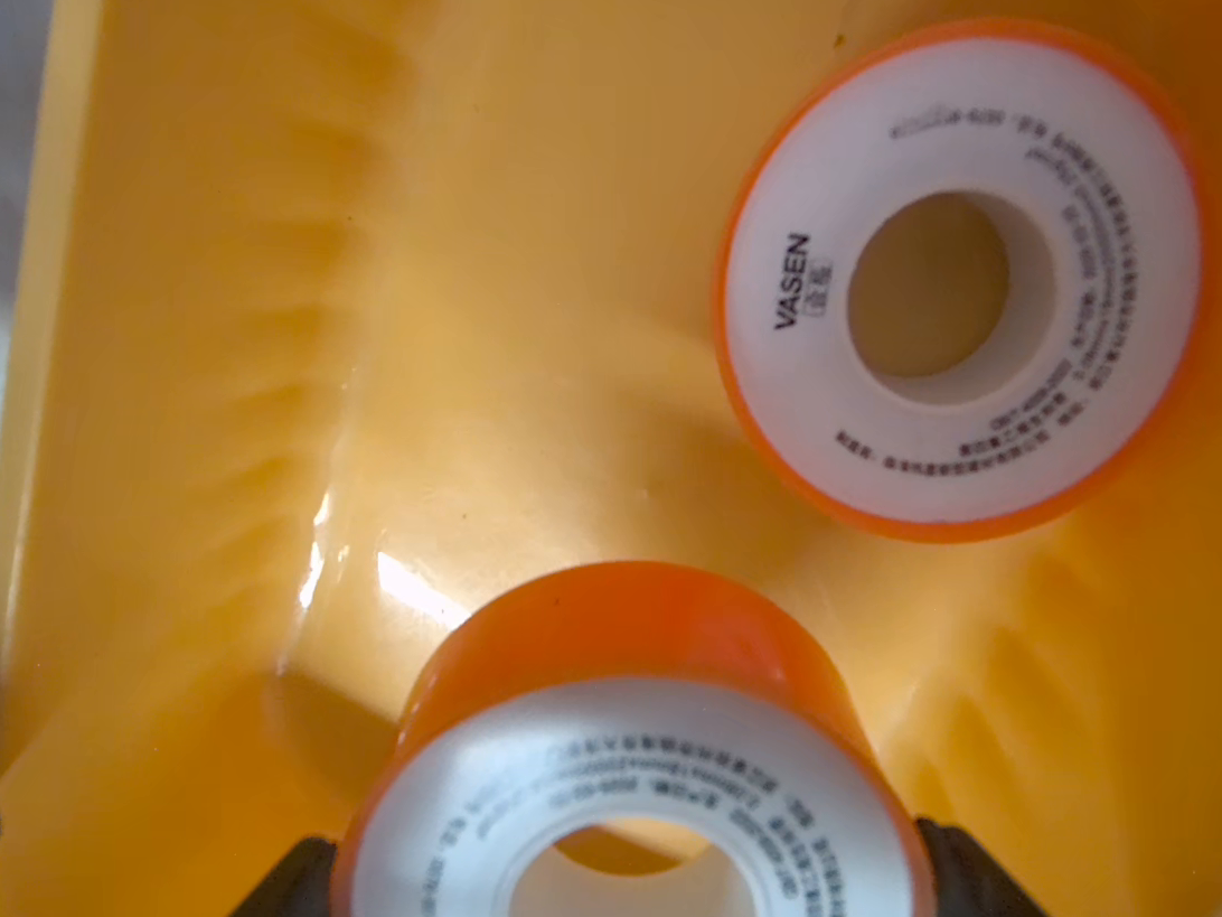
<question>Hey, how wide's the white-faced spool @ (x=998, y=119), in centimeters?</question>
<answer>7.2 cm</answer>
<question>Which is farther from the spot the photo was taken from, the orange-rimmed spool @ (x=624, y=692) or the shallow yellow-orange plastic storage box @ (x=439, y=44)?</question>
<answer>the shallow yellow-orange plastic storage box</answer>
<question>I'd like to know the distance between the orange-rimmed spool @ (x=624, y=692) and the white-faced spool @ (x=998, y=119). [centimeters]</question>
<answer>9.5 cm</answer>
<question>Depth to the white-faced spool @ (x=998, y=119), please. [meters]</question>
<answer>0.112 m</answer>
